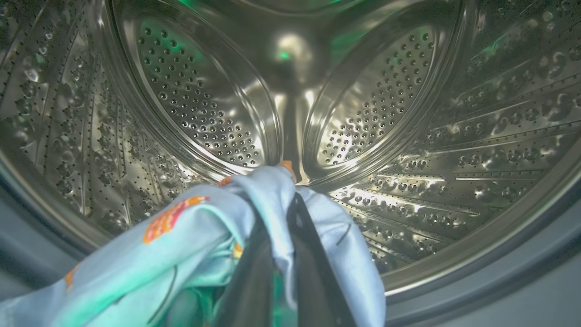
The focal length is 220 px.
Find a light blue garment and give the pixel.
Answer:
(190, 240)

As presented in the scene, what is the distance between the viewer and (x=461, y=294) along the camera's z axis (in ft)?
0.48

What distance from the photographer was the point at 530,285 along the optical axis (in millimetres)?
122

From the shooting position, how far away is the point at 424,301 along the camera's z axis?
0.512 ft

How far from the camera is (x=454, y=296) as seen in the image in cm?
14.8

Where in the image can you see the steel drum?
(204, 114)
